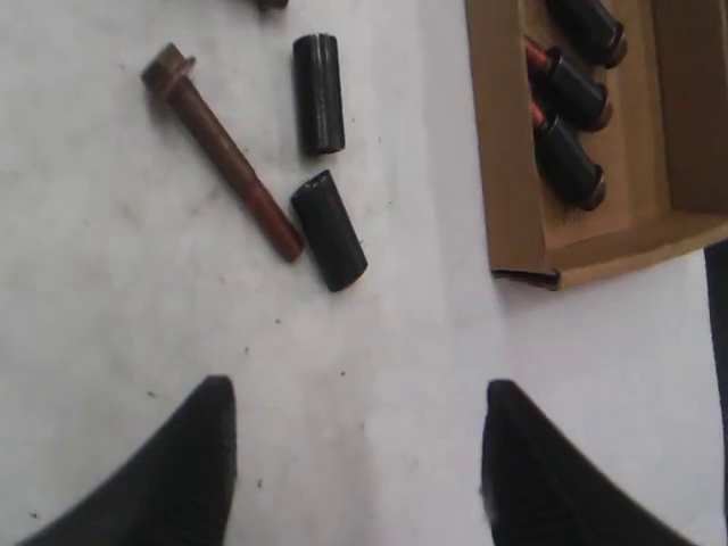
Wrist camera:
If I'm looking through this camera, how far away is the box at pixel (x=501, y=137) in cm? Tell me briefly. I'd estimate 24 cm.
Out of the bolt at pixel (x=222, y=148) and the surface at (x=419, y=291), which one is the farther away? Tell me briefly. It would be the surface at (x=419, y=291).
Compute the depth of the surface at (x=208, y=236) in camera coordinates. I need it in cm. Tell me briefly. 20 cm.
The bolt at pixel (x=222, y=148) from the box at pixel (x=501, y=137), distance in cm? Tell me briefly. Roughly 12 cm.
